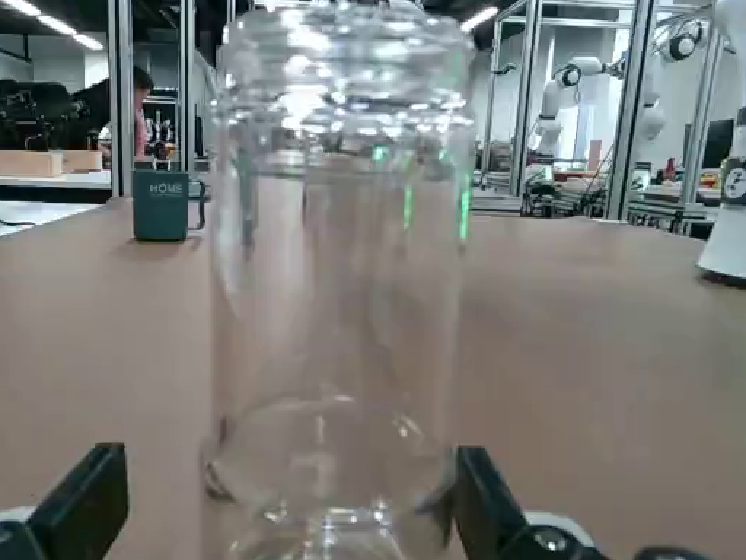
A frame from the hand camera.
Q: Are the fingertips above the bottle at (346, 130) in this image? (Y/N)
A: N.
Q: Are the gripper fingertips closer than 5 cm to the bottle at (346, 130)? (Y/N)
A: N.
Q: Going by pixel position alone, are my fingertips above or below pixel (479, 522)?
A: Above.
